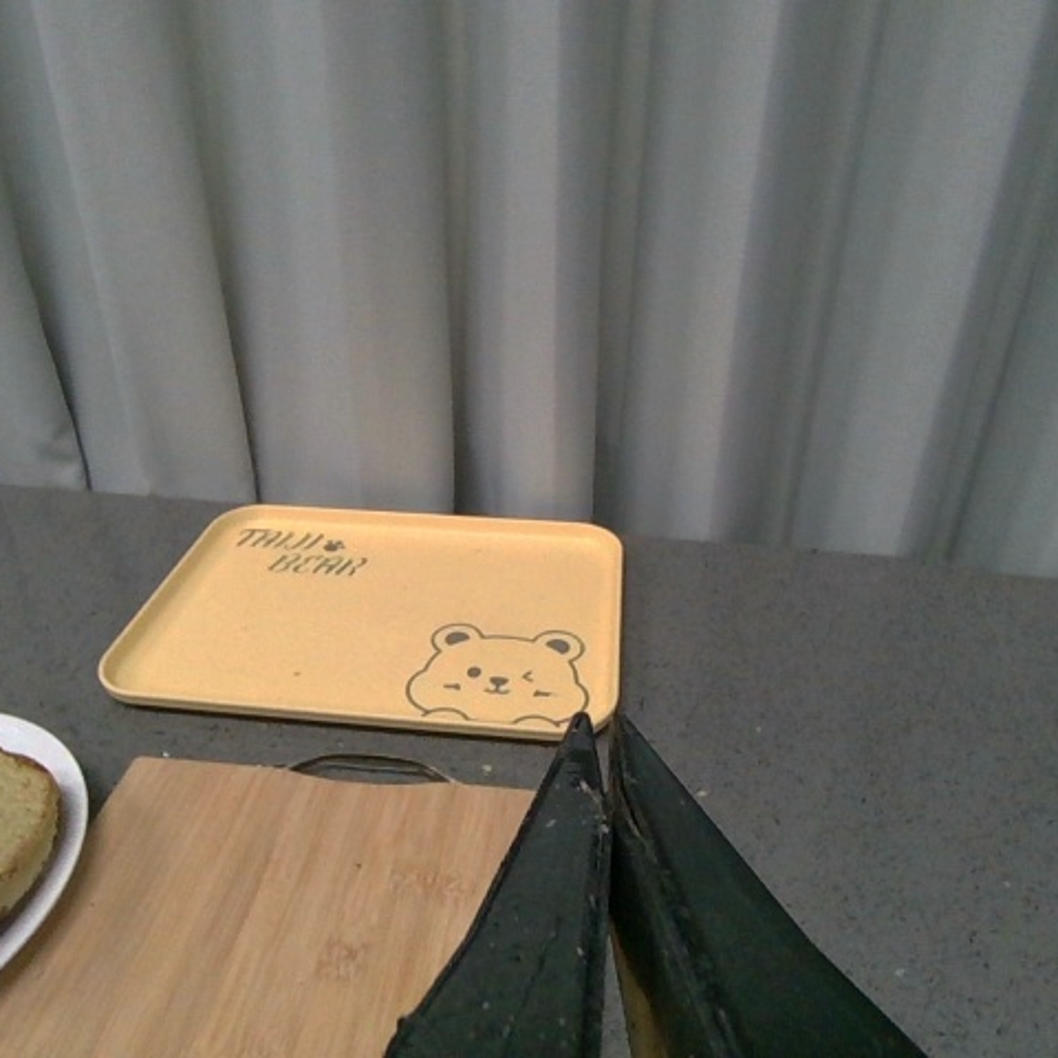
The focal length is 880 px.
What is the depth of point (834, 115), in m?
0.551
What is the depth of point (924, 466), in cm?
62.3
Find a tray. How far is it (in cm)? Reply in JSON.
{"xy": [437, 622], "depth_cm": 57.7}
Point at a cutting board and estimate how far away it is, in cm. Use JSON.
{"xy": [265, 913], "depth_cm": 36.8}
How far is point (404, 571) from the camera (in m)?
0.633
